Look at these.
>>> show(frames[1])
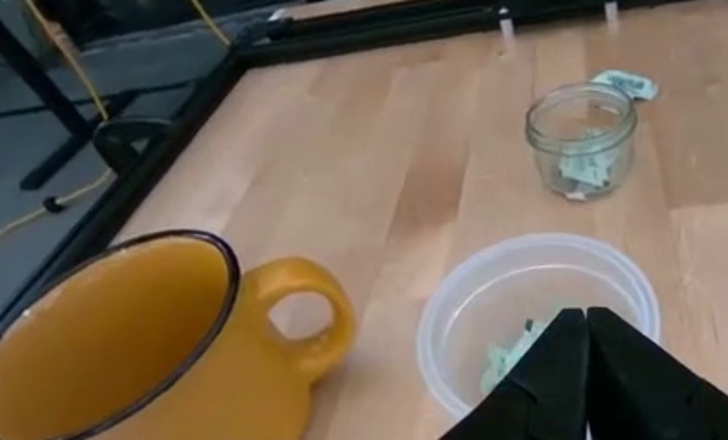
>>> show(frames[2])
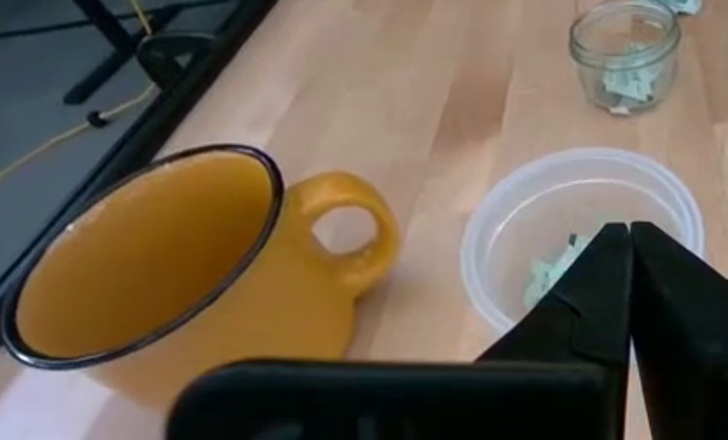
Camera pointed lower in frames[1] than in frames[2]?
no
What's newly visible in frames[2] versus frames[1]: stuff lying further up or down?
down
